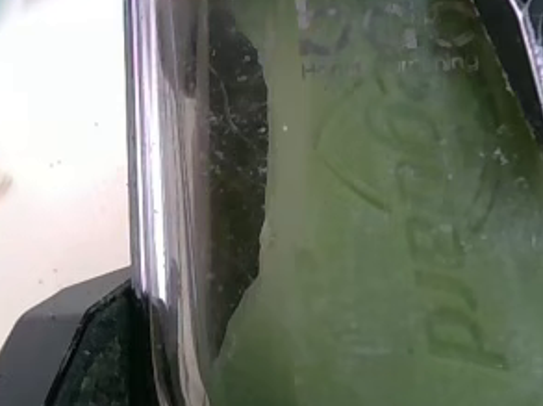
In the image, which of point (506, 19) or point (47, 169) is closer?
point (506, 19)

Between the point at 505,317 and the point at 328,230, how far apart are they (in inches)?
0.84

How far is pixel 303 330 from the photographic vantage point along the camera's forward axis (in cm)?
8.0

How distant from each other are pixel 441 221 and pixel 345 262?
0.011 m

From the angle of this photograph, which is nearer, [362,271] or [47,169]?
[362,271]

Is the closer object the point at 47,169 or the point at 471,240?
the point at 471,240

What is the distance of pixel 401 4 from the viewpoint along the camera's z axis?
0.269 feet

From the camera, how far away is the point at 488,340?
0.253 ft

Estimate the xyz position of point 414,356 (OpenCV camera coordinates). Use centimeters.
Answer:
(1.6, 1.7, 7.8)

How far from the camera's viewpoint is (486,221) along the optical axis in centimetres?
7.8

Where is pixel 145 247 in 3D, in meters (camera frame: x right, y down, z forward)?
(-0.015, 0.005, 0.091)

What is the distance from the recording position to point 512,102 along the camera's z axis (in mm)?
79

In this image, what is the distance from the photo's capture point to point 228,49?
8.7 cm

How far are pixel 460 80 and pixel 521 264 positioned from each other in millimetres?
21

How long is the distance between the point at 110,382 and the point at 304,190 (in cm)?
3.0

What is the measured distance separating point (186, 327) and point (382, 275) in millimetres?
24

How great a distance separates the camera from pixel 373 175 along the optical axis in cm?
8.1

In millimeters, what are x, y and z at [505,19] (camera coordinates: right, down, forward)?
(23, -18, 69)

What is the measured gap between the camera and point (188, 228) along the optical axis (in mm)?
86

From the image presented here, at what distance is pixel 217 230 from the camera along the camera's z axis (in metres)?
0.085
